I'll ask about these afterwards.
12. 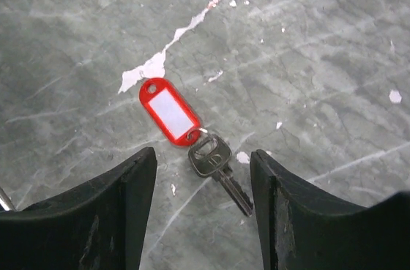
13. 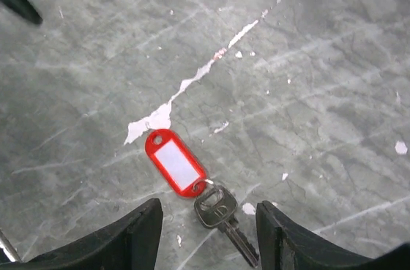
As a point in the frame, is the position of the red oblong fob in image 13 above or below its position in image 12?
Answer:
below
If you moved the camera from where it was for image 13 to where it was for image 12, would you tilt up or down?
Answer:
down
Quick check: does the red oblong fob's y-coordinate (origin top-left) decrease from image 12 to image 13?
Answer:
no
